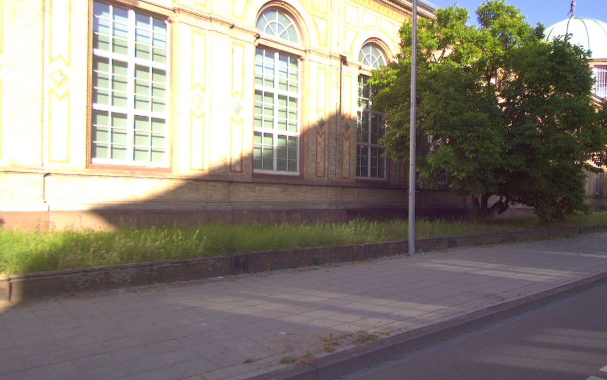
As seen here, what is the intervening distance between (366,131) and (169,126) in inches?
338

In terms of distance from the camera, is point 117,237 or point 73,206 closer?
point 117,237

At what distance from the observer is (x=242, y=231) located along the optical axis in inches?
347

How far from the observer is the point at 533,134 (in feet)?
42.7

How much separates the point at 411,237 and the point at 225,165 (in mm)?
6349

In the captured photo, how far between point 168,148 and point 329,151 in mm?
6060

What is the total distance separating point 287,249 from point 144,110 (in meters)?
6.94

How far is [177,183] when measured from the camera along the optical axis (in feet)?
42.7

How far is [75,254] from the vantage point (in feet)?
21.5

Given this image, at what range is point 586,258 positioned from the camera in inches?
412

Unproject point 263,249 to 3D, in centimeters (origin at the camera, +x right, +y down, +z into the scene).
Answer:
(-70, 103, 795)

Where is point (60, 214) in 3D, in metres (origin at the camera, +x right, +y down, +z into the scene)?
(-5.78, 0.56, 10.89)

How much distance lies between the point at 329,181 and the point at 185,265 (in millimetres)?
10078

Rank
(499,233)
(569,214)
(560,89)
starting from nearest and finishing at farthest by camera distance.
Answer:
(560,89) → (499,233) → (569,214)

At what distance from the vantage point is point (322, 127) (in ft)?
54.3

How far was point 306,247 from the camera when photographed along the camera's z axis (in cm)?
856

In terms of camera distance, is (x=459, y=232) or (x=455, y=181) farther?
(x=455, y=181)

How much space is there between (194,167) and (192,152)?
1.36 feet

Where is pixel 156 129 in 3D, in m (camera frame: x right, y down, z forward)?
(-4.23, -1.67, 13.08)

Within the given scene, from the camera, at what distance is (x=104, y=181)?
11786mm

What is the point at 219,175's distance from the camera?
1374 cm

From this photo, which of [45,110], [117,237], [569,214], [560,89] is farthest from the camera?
[569,214]

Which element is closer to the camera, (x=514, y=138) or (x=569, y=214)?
(x=514, y=138)
